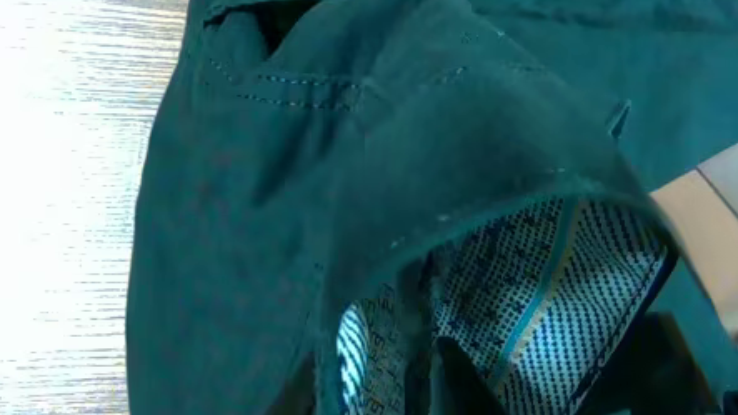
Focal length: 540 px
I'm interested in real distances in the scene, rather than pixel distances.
straight-line distance pixel 344,395 to pixel 668,124 ... 28 cm
camera-to-pixel 244,249 distance ... 23 cm
more distant: pixel 260,329 or pixel 645,100 ... pixel 645,100
